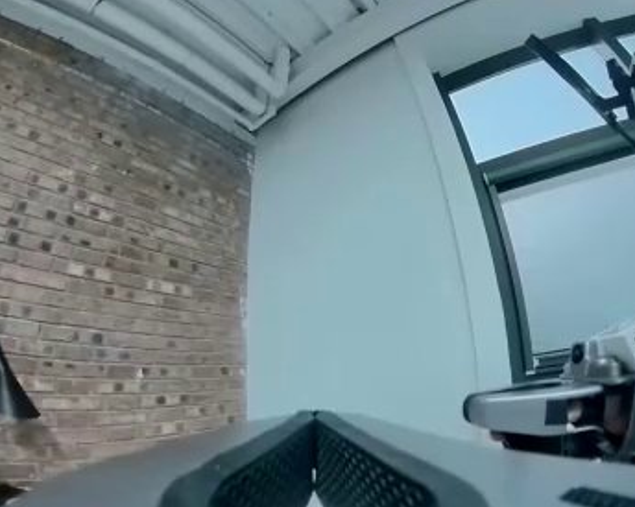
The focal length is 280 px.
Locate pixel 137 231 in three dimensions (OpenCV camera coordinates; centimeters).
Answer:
(-76.6, -10.3, 106.4)

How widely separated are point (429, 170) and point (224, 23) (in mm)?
1439

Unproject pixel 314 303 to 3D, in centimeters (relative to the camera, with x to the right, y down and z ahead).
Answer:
(-1.2, 21.3, 117.1)

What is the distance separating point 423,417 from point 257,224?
1256 mm

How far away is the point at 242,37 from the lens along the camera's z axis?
4.716ft

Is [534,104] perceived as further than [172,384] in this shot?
Yes

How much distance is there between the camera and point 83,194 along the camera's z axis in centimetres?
90.8

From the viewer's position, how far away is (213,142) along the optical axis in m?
1.55

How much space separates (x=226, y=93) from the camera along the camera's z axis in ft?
4.39

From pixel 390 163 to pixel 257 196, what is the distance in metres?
0.84

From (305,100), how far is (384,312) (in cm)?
140.3

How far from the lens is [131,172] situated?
110.3cm

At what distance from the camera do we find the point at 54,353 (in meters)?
0.69

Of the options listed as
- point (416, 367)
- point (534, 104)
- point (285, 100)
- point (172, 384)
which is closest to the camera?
point (416, 367)

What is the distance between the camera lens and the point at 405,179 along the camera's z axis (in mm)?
1072

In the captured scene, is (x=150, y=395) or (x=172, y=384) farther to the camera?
(x=172, y=384)

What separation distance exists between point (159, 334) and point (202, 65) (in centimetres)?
128.5

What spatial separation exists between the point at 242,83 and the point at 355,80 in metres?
0.68

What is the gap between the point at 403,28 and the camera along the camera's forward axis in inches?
49.90

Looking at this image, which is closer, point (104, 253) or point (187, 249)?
point (104, 253)

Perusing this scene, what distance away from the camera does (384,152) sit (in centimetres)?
116.9

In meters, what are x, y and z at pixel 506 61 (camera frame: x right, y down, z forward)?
(1.034, -1.067, 1.209)

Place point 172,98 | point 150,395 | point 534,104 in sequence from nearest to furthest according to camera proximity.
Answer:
point 150,395
point 534,104
point 172,98
